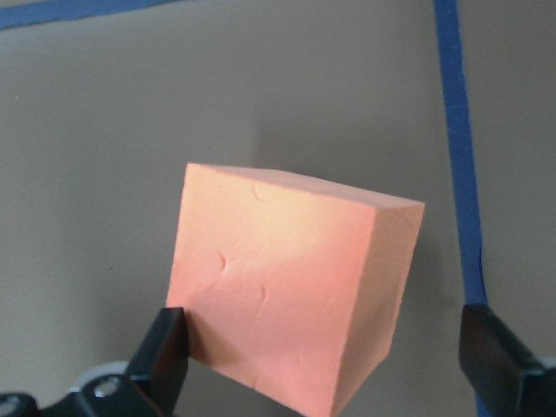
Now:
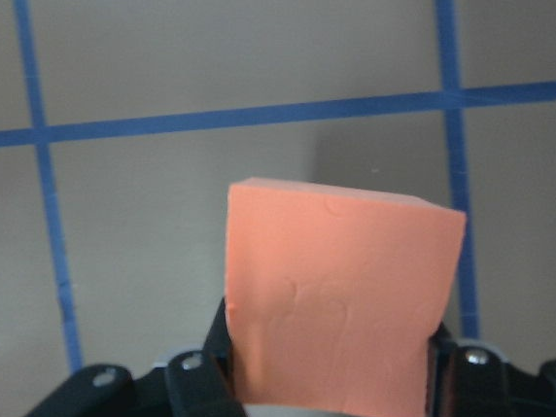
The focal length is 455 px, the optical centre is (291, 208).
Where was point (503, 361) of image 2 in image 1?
on the gripper
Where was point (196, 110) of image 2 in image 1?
out of view
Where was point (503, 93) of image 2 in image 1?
out of view
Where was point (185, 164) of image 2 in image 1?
out of view
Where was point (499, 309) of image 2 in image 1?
out of view
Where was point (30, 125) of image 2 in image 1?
out of view
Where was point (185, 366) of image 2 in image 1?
on the gripper
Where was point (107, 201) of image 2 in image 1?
out of view
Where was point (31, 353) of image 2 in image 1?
out of view
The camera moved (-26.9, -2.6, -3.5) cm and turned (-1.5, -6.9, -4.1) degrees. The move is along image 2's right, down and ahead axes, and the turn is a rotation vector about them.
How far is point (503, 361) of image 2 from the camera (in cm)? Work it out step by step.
In image 1: it moves with the camera, so can't triangulate
Estimated depth: about 10.8 cm
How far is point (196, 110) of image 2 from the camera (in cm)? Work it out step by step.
In image 1: out of view, so can't triangulate
Estimated depth: about 27.0 cm
